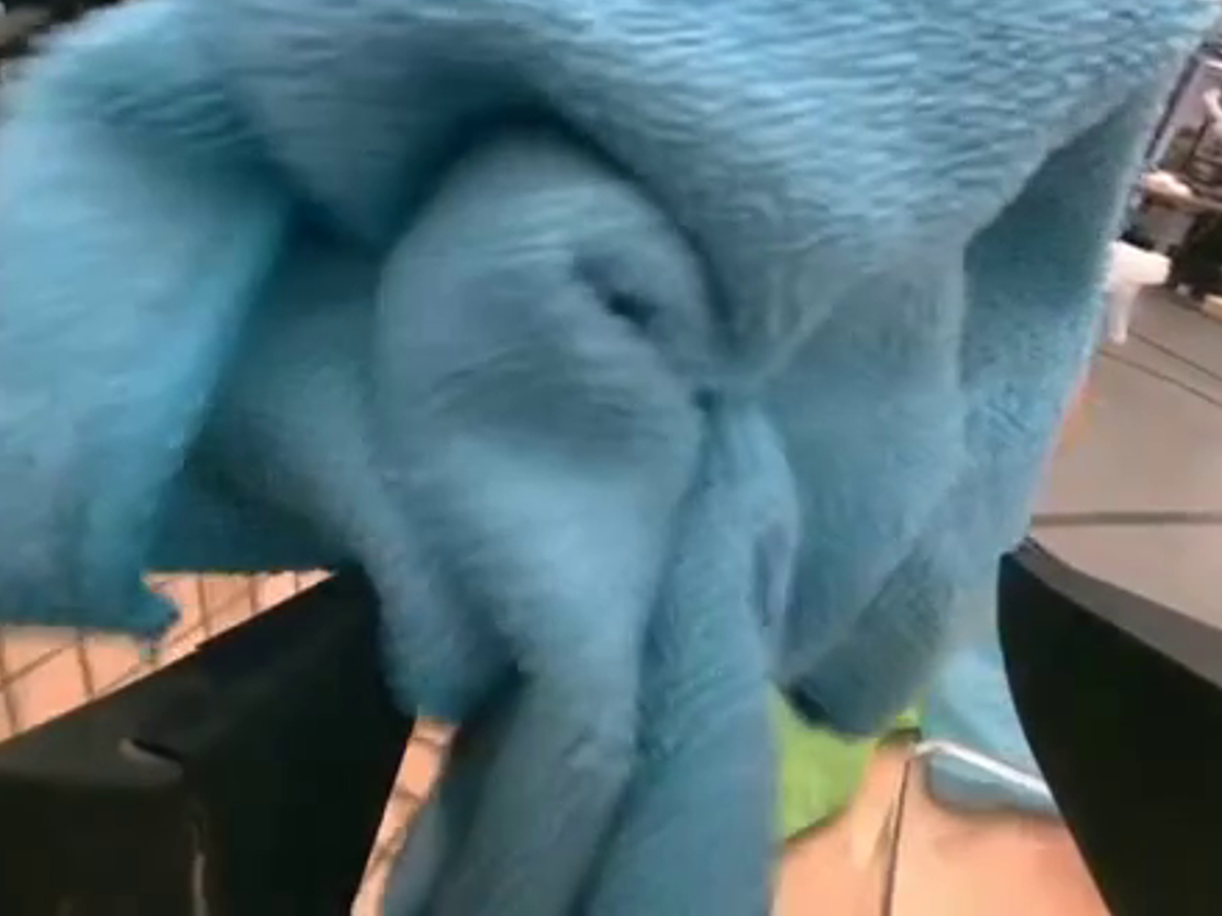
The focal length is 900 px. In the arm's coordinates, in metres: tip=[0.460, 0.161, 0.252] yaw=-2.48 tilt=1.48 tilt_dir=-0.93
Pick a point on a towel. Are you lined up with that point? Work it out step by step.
Towel: pixel (572, 332)
Going straight down, the gripper lands at: (723, 572)
Offset right in the image ≈ -0.022 m
Offset up in the image ≈ -0.012 m (as if seen from straight overhead; perspective puts the point's pixel above the landing spot)
Image right, in the arm's axes = (cos(yaw), sin(yaw)) = (cos(-2.48), sin(-2.48)) = (-0.789, -0.614)
Image up, in the arm's axes = (-sin(yaw), cos(yaw)) = (0.614, -0.789)
Move = offset right × image right + offset up × image up = -0.022 × (-0.789, -0.614) + (-0.012) × (0.614, -0.789) = (0.010, 0.023) m
Goal = tip + move = (0.460, 0.161) + (0.010, 0.023) = (0.470, 0.184) m
Distance to move = √(0.010² + 0.023²) = 0.025 m
Lined up (within 0.02 m)? 0.025 ≥ 0.02, so no
